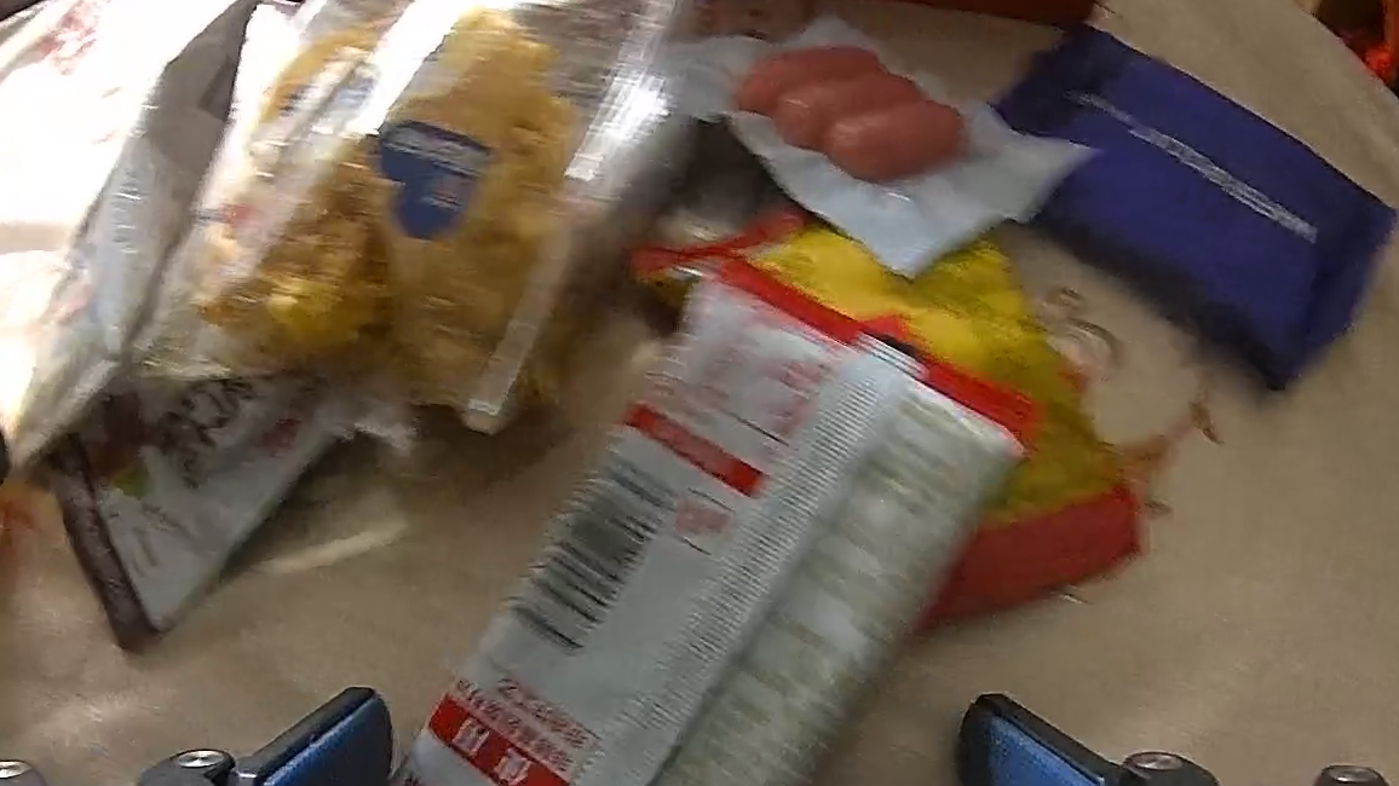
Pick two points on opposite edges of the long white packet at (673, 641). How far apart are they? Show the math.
Actual size ~ 5.3 cm
Edge pixels: (538, 557), (832, 740)
Size in pixels = sqrt((832 - 538)**2 + (740 - 557)**2) = 346 px
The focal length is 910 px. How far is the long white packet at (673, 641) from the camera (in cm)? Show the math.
Depth = focal length * actual size / size in pixels = 910 * 5.3 / 346 = 13.9 cm
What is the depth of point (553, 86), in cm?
13.5
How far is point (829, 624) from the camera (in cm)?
13.0
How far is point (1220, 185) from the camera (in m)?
0.172
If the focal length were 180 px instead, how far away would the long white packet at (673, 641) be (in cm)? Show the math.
Depth = focal length * actual size / size in pixels = 180 * 5.3 / 346 = 2.8 cm
